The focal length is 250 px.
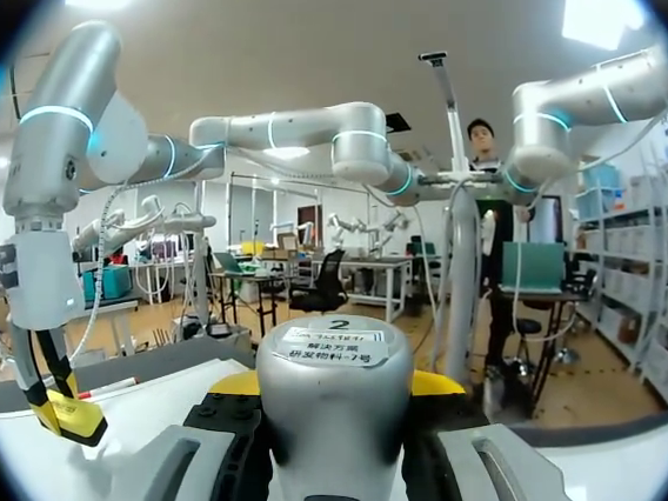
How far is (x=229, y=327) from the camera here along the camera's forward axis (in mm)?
1831

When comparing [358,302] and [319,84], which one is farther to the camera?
[358,302]

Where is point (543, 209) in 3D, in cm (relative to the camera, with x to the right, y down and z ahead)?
(431.0, -92.8, 374.2)

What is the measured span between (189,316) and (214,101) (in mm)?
2309

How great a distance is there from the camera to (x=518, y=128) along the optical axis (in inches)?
13.14

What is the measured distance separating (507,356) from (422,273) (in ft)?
8.563

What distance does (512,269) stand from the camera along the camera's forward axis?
1.020m

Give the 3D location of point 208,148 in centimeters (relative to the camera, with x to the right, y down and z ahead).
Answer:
(-29.9, -24.7, 50.8)

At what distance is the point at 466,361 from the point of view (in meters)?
0.830

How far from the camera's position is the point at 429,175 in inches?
29.78

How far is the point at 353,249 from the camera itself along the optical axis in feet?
13.364

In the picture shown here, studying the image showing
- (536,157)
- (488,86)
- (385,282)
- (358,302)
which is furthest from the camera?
(358,302)

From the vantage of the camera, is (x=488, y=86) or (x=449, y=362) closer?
(x=449, y=362)

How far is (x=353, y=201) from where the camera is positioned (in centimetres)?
496.5

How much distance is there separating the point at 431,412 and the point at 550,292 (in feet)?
4.310

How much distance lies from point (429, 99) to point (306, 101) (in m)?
1.410

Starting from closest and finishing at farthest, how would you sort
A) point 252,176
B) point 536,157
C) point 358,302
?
point 536,157 < point 358,302 < point 252,176

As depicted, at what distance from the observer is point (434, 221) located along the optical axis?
4.180 metres

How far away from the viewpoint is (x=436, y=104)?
7.820ft

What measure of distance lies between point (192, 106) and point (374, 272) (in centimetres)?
341.5

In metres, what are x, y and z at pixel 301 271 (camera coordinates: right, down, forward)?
(-0.575, 0.364, 4.391)

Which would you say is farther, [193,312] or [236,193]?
[236,193]

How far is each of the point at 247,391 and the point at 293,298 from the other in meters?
2.233
